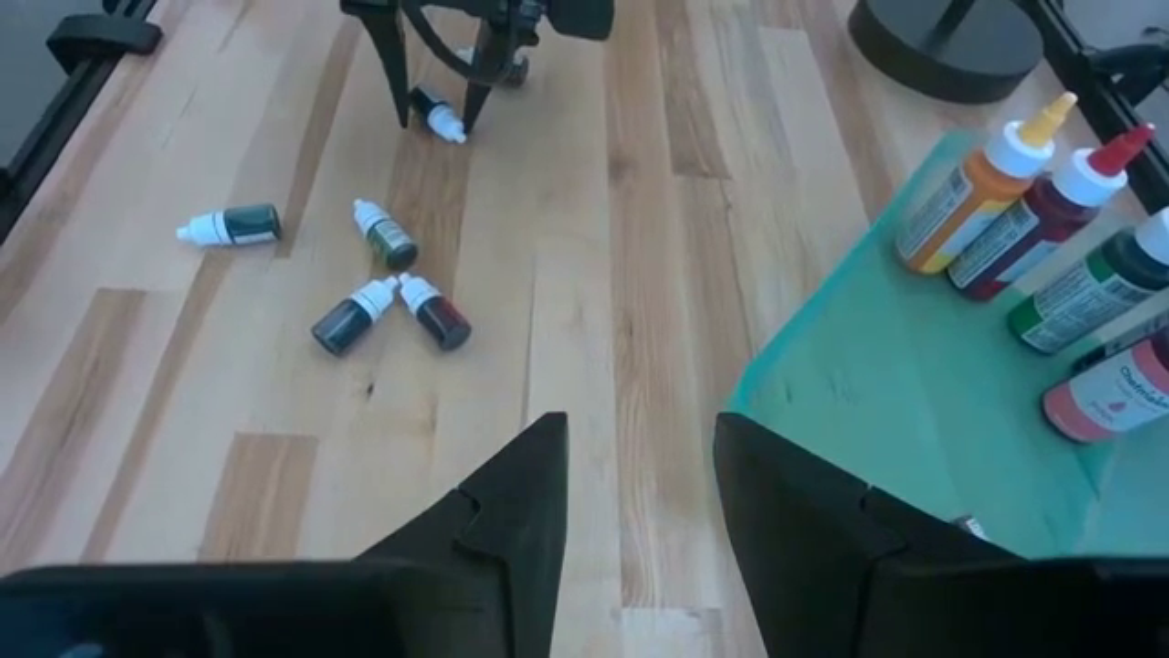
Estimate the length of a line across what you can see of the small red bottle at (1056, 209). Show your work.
Real size ≈ 3.2 cm
Edges: (1035, 183), (1074, 231)
Size in the image = sqrt((1074 - 1035)^2 + (231 - 183)^2) = 62 px
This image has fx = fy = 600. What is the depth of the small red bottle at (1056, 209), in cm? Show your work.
Distance from the camera = focal length * real size / size in the image = 600 * 3.2 / 62 = 31.0 cm
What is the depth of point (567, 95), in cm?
41.9
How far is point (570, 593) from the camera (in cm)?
25.4
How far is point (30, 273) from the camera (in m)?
0.298
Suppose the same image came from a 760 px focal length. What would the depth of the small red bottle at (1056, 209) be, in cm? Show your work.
Distance from the camera = focal length * real size / size in the image = 760 * 3.2 / 62 = 39.2 cm
